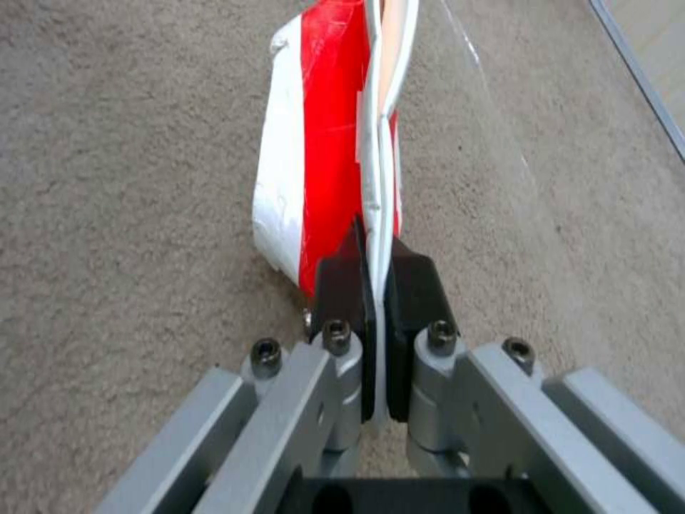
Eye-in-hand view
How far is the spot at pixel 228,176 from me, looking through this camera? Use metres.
0.173
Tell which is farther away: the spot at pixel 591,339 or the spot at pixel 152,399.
spot at pixel 591,339
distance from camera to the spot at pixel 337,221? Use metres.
0.147
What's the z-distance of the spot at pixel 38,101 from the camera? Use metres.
0.145
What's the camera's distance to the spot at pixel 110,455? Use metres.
0.114
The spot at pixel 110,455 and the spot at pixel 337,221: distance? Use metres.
0.101
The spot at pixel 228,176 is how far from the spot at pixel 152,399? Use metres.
0.084
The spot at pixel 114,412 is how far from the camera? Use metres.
0.119
